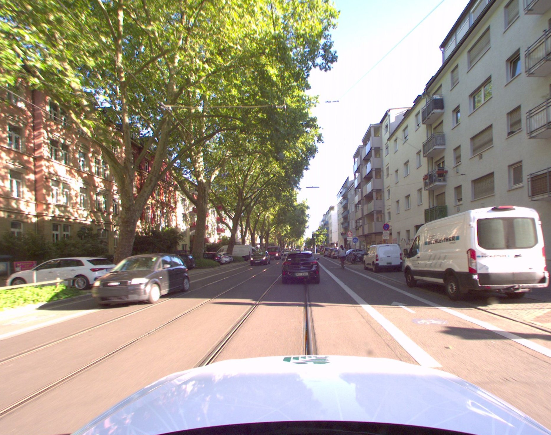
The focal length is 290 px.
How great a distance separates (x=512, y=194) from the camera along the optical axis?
13559 mm

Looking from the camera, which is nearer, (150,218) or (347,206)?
(150,218)

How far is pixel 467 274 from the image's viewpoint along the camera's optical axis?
6.95 meters

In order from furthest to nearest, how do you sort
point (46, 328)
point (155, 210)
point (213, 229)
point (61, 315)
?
1. point (213, 229)
2. point (155, 210)
3. point (61, 315)
4. point (46, 328)

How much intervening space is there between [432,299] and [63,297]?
12.3 m

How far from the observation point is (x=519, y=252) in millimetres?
6698

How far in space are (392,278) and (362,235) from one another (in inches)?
1400

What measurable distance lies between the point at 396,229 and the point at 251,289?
24921 mm

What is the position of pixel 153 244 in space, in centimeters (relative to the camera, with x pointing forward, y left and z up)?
(3601, 1458, -343)

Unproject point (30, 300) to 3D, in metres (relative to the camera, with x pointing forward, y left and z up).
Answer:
(9.45, 7.54, -2.61)

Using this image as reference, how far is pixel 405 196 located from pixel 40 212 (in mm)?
32306

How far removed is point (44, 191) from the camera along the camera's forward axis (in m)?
25.2

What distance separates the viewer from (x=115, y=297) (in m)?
8.72

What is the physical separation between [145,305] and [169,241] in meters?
32.4

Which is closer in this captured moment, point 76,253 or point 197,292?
point 197,292

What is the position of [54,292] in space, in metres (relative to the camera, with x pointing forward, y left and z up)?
(10.51, 7.61, -2.64)

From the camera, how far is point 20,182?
952 inches

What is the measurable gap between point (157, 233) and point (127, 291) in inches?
1164

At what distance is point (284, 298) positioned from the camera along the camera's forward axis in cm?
866

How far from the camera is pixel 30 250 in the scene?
20915mm

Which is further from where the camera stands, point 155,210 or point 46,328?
point 155,210

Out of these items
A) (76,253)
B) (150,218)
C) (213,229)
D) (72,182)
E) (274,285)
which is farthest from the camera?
(213,229)

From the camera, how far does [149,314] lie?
23.4 ft
